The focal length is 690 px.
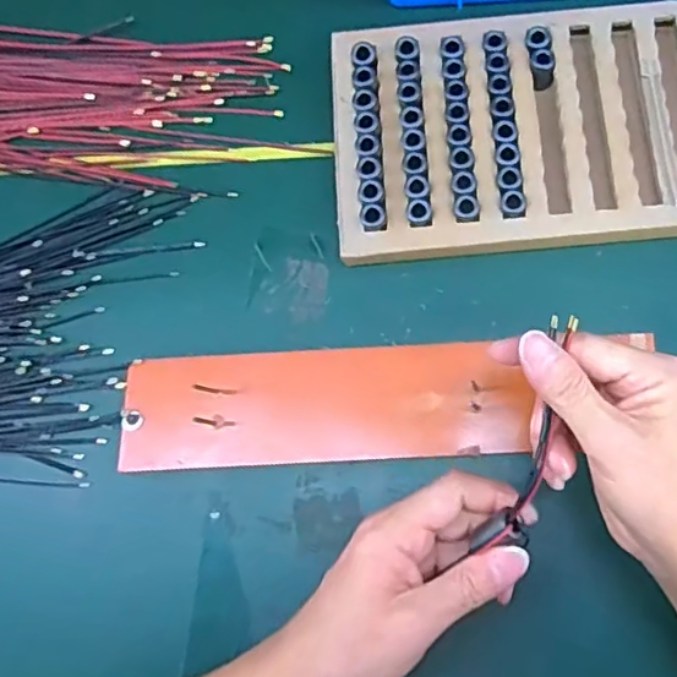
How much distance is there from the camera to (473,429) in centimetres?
43.4

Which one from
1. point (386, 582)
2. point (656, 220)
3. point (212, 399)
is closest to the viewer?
point (386, 582)

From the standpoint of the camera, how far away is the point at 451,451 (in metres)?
0.44

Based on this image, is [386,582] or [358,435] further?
[358,435]

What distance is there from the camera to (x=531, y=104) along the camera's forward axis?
1.475 feet

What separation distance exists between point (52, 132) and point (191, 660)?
14.85 inches

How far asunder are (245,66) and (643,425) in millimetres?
396

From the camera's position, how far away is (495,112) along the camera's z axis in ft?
1.48

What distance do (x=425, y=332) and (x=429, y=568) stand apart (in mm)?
154

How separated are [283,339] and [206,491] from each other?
0.11 m

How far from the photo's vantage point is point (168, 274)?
51.1 cm

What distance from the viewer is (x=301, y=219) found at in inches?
19.73

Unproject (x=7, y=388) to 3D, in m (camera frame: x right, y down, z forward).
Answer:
(-0.206, 0.028, 0.510)

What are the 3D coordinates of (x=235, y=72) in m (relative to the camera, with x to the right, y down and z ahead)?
(-0.074, -0.204, 0.534)

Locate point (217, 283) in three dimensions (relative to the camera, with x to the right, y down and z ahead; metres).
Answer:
(-0.079, -0.041, 0.505)

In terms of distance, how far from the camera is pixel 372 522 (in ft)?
1.21

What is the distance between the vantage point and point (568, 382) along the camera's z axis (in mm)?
312

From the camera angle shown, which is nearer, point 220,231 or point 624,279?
point 624,279

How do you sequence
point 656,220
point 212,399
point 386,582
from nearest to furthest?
point 386,582 → point 656,220 → point 212,399

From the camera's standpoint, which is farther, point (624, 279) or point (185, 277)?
point (185, 277)

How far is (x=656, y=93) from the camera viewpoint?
0.44 metres

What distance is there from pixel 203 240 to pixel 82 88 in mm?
154

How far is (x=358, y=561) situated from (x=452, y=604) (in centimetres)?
5.2
